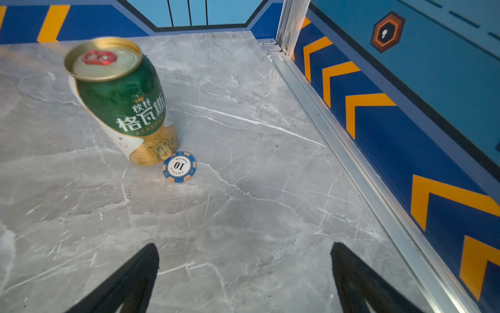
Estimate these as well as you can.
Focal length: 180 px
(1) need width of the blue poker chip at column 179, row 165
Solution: To grasp the blue poker chip at column 179, row 165, the gripper must open about 1.6 inches.
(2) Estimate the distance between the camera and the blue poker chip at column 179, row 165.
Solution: From the lens, the blue poker chip at column 179, row 165 is about 8.7 inches away.
